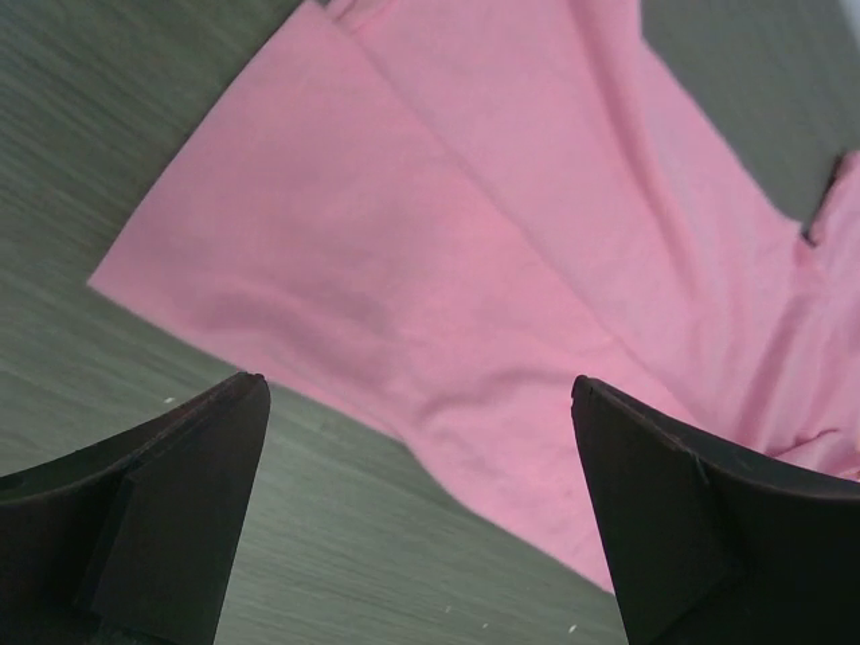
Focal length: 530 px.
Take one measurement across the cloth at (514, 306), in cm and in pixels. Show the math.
Real size ≈ 27.9 cm
Edge pixels: (423, 463), (659, 60)
Size in pixels = sqrt((659 - 423)^2 + (463 - 60)^2) = 467 px
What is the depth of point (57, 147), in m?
0.191
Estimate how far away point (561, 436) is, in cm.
32.3
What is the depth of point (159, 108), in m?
0.205
